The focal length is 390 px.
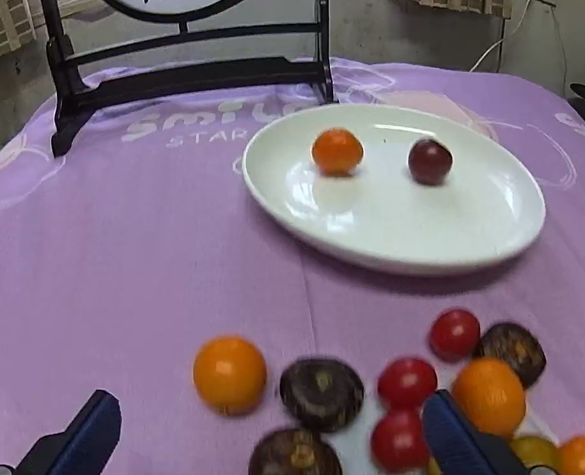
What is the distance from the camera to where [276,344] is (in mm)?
218

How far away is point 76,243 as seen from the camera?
28.7cm

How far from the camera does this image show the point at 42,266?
0.874 feet

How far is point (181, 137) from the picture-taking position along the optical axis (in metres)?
0.412

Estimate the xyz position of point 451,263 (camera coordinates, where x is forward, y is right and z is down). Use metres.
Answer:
(0.218, 0.094, 0.013)

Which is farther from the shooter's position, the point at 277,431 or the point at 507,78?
the point at 507,78

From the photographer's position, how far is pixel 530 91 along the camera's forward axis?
1.818 ft

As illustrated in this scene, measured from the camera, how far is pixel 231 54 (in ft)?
3.396

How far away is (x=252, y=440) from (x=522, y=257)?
241 millimetres

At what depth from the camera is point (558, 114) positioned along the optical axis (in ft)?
1.613

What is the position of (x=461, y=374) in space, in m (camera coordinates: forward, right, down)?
(0.167, 0.082, 0.062)

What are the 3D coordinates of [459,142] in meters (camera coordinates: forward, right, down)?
(0.377, 0.173, -0.103)

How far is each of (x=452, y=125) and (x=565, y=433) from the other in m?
0.318

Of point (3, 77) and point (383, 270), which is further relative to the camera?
point (3, 77)

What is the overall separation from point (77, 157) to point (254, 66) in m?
0.244

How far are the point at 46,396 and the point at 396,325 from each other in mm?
216

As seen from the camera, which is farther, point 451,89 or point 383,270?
point 451,89

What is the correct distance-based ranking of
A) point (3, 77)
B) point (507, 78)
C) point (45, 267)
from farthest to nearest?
1. point (3, 77)
2. point (507, 78)
3. point (45, 267)

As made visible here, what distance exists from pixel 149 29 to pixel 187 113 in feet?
2.305

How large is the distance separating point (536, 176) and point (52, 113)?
666 millimetres

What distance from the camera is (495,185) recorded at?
1.098 feet

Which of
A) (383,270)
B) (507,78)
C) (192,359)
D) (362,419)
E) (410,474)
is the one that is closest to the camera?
(410,474)

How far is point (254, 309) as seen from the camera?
0.237 metres
